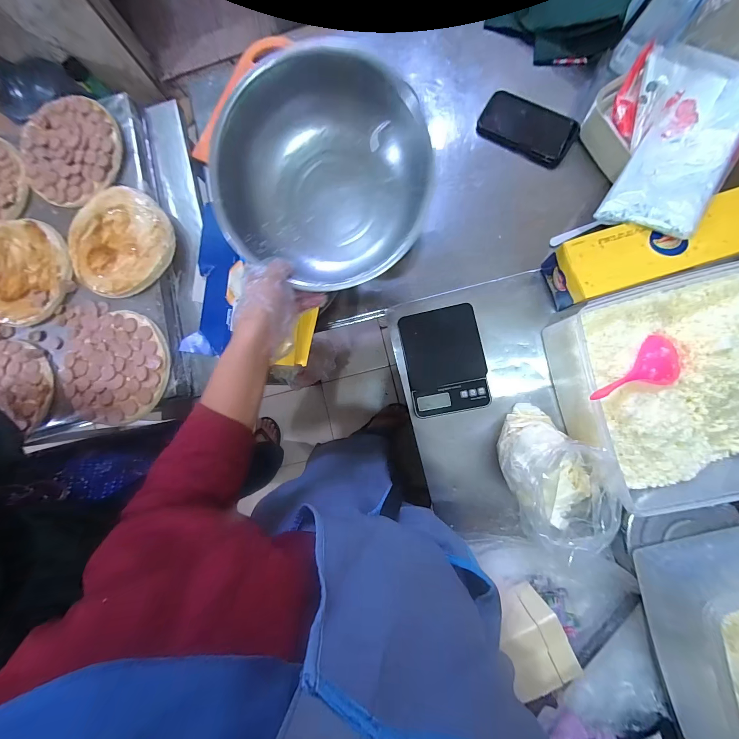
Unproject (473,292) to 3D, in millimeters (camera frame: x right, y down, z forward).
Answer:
(181, -134, 550)

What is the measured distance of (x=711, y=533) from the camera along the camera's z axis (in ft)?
1.40

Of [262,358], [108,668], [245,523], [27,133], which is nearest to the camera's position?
[108,668]

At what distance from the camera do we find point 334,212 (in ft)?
1.48

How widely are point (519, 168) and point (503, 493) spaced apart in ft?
1.93

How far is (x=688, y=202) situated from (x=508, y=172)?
0.903 feet

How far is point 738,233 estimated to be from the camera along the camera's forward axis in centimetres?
44.2

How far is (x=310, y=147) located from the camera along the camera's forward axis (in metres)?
0.42

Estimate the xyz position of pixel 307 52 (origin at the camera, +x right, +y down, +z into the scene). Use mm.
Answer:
(-68, -348, 344)

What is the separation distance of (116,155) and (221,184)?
38.3cm

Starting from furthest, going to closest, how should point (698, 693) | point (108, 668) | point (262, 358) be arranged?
point (698, 693)
point (262, 358)
point (108, 668)

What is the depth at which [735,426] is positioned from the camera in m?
0.47

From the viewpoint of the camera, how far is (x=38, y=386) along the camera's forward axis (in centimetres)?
56.4

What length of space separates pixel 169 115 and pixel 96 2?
890 mm

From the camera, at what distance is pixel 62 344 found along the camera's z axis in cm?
59.0

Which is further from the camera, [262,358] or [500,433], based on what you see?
[500,433]

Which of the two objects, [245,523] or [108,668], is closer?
[108,668]

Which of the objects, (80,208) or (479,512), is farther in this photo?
(80,208)

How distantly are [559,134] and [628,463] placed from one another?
0.58 meters

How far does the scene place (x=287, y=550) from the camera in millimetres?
235

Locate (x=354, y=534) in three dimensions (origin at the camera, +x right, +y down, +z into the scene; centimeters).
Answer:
(-1.4, 15.2, 28.8)

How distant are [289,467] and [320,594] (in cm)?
115.4

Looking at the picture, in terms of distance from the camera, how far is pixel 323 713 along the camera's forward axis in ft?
0.47
